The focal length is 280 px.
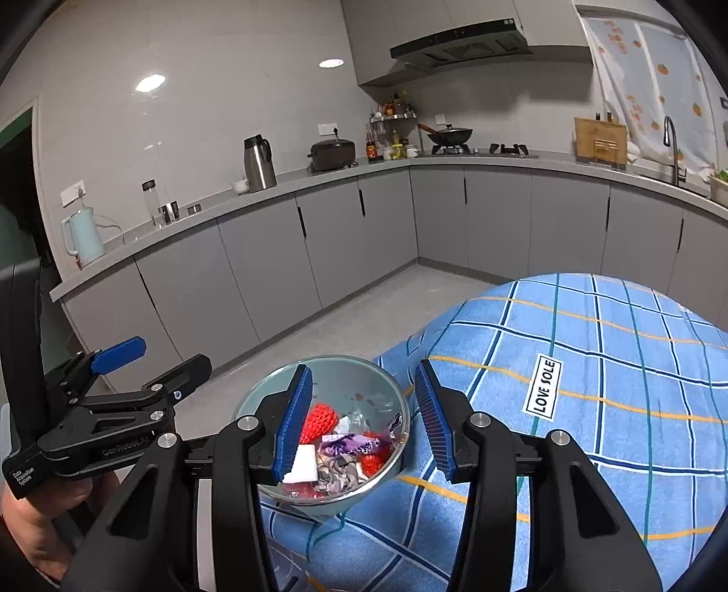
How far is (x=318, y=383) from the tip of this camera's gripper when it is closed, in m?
0.303

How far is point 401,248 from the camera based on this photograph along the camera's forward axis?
72.74 inches

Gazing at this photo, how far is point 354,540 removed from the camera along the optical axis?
0.658 feet

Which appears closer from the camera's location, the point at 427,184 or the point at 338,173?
the point at 338,173

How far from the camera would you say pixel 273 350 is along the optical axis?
4.657 feet

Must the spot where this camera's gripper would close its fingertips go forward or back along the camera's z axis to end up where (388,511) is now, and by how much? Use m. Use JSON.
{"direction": "forward", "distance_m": 0.072}

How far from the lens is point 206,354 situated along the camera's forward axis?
1.161 meters

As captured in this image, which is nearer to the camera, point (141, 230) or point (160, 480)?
point (160, 480)

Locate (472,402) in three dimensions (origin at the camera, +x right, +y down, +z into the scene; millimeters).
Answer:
(114, 105, 257)

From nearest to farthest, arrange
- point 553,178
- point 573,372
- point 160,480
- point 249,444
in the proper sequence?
point 160,480
point 249,444
point 573,372
point 553,178

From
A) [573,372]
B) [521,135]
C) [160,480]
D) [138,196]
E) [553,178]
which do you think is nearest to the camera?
[160,480]

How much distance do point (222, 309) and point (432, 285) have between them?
4.048 feet

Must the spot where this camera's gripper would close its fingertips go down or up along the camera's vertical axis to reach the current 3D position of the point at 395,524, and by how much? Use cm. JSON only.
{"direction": "down", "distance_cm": 16.9}

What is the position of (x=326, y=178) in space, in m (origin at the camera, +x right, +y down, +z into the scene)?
(-0.170, -0.597, 1.298)

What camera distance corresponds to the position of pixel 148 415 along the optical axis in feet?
0.321

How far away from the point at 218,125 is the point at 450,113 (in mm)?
1656

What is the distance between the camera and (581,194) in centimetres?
94.9

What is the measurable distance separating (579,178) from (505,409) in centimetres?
129.8

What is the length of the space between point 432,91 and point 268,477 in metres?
2.456

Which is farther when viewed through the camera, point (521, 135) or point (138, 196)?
point (521, 135)

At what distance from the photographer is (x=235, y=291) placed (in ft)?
3.871

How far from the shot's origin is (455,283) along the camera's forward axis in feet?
5.642

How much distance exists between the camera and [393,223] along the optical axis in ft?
5.658

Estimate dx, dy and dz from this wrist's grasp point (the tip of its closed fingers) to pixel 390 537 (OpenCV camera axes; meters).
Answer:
(0.027, 0.185, 0.061)

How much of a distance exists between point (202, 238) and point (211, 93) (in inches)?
41.72

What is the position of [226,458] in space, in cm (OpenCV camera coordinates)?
(-3.7, 4.4, 6.2)

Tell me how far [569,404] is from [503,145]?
1741mm
